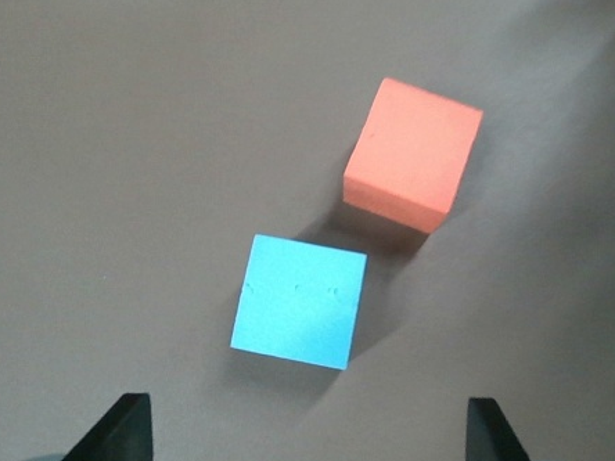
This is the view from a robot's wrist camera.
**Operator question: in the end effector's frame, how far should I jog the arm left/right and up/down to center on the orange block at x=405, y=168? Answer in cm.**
4.3 cm right; 8.0 cm up.

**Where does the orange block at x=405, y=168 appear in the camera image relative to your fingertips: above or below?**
Above.

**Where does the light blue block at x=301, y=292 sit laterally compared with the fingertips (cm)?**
1.2 cm left.

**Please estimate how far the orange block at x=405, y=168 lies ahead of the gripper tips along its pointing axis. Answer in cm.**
Approx. 13.5 cm.

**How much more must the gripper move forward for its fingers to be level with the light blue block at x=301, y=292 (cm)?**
Approx. 11.3 cm.

